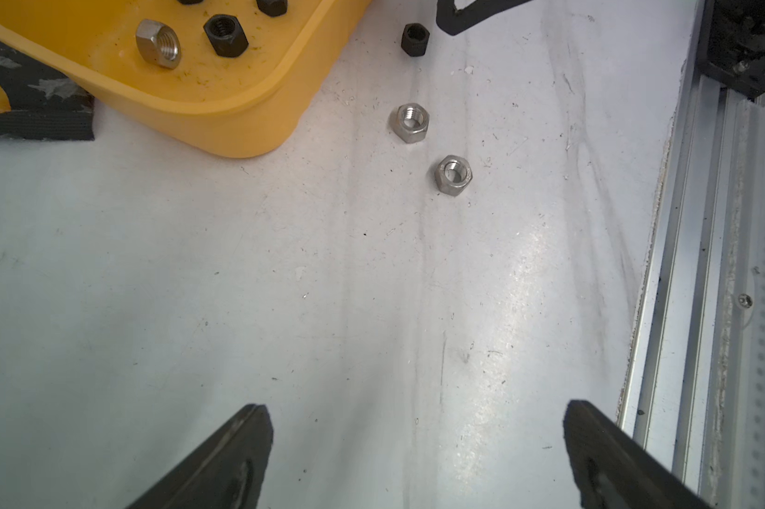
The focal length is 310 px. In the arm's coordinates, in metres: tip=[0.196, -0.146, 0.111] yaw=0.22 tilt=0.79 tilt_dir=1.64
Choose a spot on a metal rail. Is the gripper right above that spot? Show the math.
Metal rail: at (701, 294)
Where the gripper would land: (380, 378)
Offset right in the picture ≈ 0.247 m
Offset up in the picture ≈ 0.052 m
Picture right, in the arm's axes = (cos(yaw), sin(yaw)) = (cos(0.22), sin(0.22)) = (0.976, 0.218)
Picture up, in the arm's axes = (-sin(yaw), cos(yaw)) = (-0.218, 0.976)
Move = offset right × picture right + offset up × picture up = 0.247 × (0.976, 0.218) + 0.052 × (-0.218, 0.976) = (0.230, 0.105) m
Goal = tip + move = (0.196, -0.146) + (0.230, 0.105) = (0.426, -0.041) m
Distance to move = √(0.230² + 0.105²) = 0.253 m
Lined up (within 0.02 m)? 0.253 ≥ 0.02, so no
